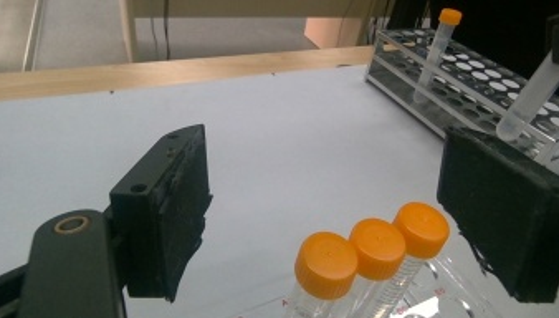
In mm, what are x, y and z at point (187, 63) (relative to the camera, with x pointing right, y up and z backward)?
(-131, 137, -512)

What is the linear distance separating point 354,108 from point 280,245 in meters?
0.231

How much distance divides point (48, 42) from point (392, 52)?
6.822 feet

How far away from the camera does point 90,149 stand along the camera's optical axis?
0.324 metres

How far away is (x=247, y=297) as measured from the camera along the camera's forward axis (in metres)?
0.239

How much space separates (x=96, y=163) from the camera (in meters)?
0.312

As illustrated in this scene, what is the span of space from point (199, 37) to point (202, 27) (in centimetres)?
17.6

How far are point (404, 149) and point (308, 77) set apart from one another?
0.175m

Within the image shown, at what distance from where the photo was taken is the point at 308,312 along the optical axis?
132 millimetres

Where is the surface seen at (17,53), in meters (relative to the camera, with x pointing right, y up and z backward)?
(-1.304, 0.524, -1.782)

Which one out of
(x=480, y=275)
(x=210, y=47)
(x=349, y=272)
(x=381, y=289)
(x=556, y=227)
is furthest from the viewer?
(x=210, y=47)

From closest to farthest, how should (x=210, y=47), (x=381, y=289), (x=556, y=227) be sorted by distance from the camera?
(x=556, y=227), (x=381, y=289), (x=210, y=47)

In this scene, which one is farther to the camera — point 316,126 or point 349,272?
point 316,126

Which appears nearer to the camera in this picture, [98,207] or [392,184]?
[98,207]

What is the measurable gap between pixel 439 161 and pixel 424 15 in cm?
139.0

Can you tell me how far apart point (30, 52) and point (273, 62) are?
5.965ft

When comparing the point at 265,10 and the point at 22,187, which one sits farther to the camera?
the point at 265,10

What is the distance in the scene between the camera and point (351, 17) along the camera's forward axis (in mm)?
1807

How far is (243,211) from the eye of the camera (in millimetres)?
294

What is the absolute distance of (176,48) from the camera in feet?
6.658

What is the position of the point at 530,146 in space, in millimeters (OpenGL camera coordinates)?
(230, 11, -322)

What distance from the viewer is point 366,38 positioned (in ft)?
6.270

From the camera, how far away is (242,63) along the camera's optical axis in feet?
1.757
